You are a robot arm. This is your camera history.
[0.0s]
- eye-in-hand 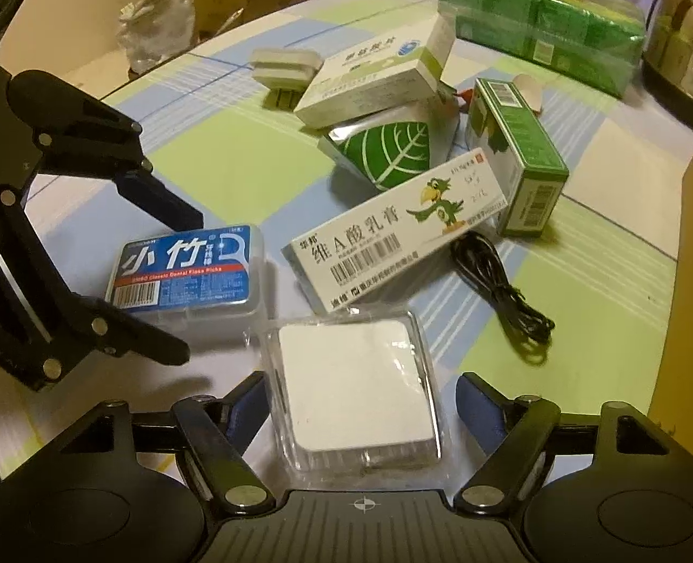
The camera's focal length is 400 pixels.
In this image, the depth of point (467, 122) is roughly 0.294 meters.
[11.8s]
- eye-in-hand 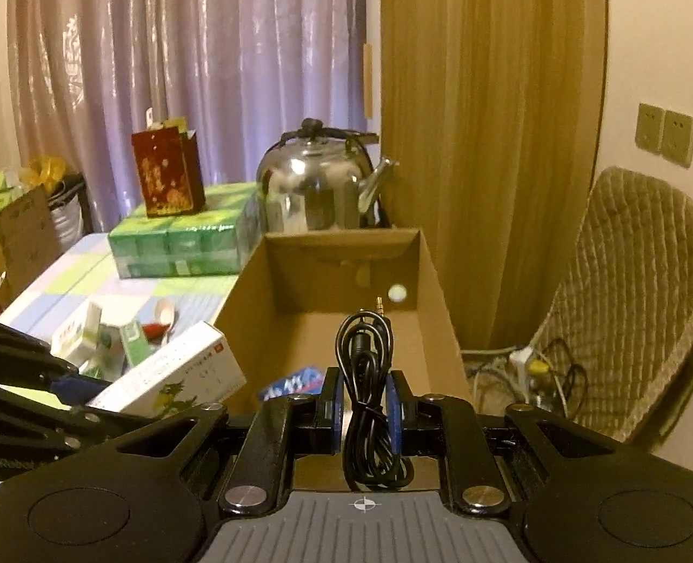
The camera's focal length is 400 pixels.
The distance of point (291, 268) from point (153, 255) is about 0.300 meters.
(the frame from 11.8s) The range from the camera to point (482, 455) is 0.066 meters.
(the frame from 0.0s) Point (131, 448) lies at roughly 0.065 meters from the camera.
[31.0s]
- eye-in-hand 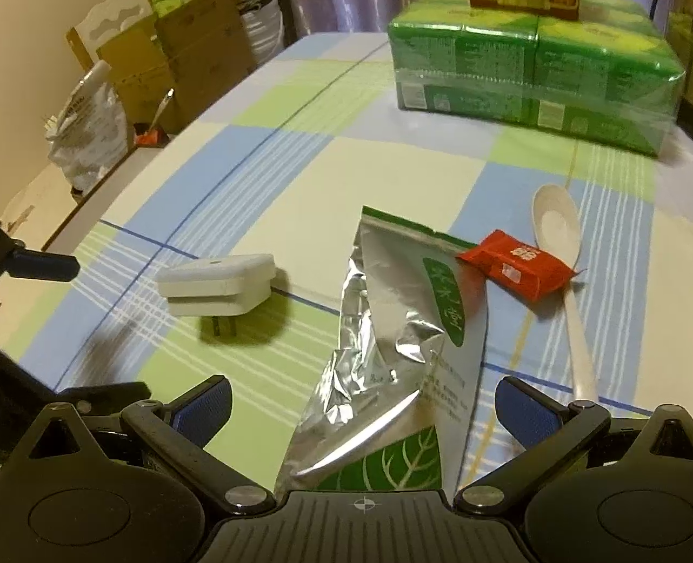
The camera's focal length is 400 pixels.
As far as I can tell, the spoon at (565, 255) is 0.231 meters from the camera.
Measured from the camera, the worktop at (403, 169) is 0.321 meters away.
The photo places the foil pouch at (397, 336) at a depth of 0.179 meters.
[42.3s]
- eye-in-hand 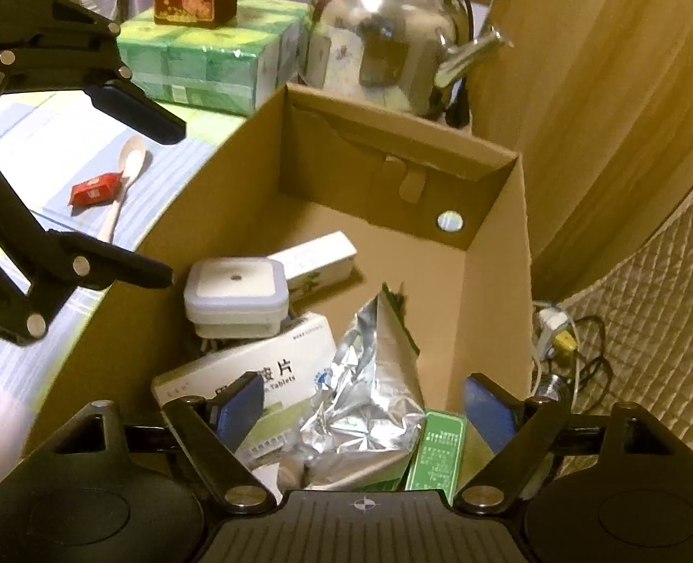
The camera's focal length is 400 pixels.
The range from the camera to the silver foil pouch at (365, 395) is 0.235 meters.
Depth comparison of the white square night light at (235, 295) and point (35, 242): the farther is the white square night light at (235, 295).
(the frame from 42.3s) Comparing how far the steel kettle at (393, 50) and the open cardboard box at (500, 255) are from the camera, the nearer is the open cardboard box.
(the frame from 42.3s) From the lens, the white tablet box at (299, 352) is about 0.256 meters away.
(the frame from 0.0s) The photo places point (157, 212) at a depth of 0.202 meters.
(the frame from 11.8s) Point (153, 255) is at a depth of 0.676 meters.
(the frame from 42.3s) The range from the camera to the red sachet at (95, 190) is 0.355 meters.
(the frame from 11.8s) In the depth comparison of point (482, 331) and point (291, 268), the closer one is point (291, 268).
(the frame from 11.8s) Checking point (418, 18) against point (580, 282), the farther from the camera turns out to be point (580, 282).
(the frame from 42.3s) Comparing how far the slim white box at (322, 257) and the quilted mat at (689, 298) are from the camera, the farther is the quilted mat.
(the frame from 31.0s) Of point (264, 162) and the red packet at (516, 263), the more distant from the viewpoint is point (264, 162).
